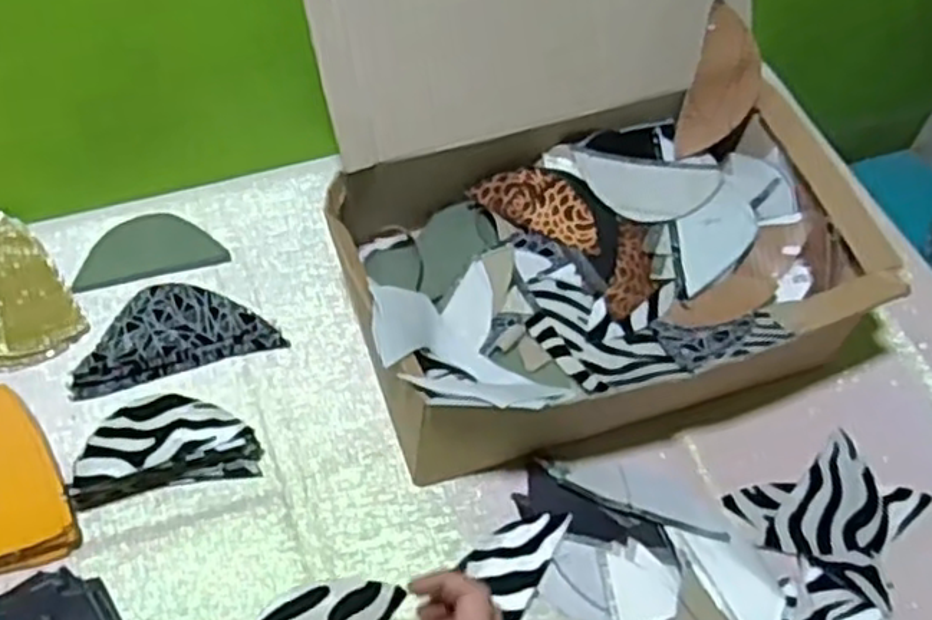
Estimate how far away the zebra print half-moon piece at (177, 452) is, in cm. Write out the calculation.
Edge pixels: (68, 487), (262, 448)
Actual span ≈ 12.9 cm
Apparent span = √((262 − 68)² + (487 − 448)²) = 198 px
Focal length ≈ 910 px
Depth = focal length × actual span ÷ apparent span = 910 × 12.9 ÷ 198 = 59.3 cm
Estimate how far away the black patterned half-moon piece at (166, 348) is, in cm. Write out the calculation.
Edge pixels: (69, 389), (281, 333)
Actual span ≈ 16.0 cm
Apparent span = √((281 − 69)² + (389 − 333)²) = 219 px
Depth = focal length × actual span ÷ apparent span = 910 × 16.0 ÷ 219 = 66.5 cm
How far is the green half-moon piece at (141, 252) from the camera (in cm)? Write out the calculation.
Edge pixels: (71, 284), (229, 253)
Actual span ≈ 12.5 cm
Apparent span = √((229 − 71)² + (284 − 253)²) = 161 px
Depth = focal length × actual span ÷ apparent span = 910 × 12.5 ÷ 161 = 70.7 cm
